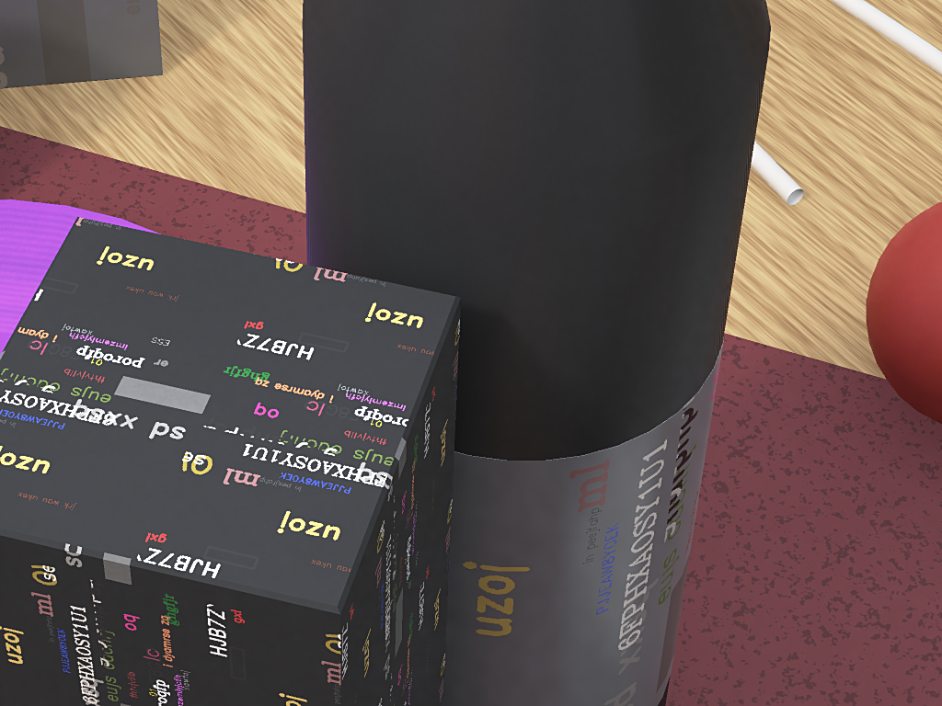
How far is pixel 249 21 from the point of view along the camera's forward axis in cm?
82.2

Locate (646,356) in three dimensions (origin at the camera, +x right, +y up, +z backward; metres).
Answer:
(0.034, -0.001, -0.468)

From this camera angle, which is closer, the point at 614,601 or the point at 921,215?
the point at 614,601

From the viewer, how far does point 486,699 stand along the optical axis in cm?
53.8

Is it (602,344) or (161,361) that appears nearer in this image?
(161,361)

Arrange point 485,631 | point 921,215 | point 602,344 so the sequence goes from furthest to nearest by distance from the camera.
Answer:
point 921,215 → point 485,631 → point 602,344

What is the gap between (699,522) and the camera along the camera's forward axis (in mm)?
673

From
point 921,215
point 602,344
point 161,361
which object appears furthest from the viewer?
point 921,215

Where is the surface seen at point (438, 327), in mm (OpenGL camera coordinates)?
(-6, 5, -431)

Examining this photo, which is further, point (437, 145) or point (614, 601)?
point (614, 601)

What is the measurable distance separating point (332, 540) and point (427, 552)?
0.07m

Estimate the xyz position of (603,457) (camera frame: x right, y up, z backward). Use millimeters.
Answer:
(26, -21, -484)

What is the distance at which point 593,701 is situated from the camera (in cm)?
54.8

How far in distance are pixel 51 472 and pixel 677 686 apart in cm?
26.9

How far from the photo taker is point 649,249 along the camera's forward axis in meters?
0.45

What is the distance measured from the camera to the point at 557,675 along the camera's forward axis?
21.03 inches

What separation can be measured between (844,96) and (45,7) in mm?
263

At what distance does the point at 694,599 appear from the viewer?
25.74 inches

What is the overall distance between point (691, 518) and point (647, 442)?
0.05m

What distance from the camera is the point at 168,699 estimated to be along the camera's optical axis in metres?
0.42

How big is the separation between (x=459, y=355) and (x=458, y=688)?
0.11m

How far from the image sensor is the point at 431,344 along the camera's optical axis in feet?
1.41

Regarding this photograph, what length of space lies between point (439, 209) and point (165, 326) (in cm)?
5.3
